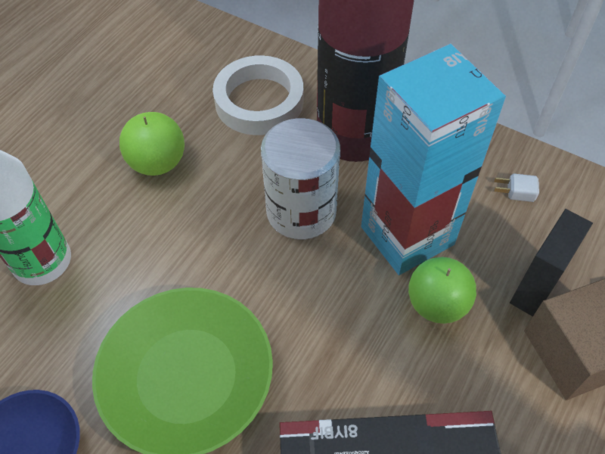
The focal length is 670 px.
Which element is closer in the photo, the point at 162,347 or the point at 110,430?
the point at 110,430

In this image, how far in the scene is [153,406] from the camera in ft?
1.97

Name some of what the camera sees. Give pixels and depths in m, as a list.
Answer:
- box (550, 262): 0.577 m
- charger (519, 187): 0.711 m
- plate (182, 372): 0.617 m

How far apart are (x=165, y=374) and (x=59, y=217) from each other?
0.726ft

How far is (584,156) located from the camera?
1.58 m

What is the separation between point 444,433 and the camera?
1.802 feet

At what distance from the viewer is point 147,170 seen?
715mm

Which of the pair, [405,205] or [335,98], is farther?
[335,98]

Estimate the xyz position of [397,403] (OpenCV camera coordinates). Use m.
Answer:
(0.085, 0.158, 0.603)

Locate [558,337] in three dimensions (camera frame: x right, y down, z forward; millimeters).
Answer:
(221, 96, 582)

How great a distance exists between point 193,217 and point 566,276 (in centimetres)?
38.6

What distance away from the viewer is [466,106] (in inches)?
19.97

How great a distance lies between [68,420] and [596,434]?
45.9 cm

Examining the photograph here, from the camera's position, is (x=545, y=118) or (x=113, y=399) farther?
(x=545, y=118)

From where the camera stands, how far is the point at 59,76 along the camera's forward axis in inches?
32.77

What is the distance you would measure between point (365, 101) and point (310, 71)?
0.591 ft

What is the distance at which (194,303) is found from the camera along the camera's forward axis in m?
0.64

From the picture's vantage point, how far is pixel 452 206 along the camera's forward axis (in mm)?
616
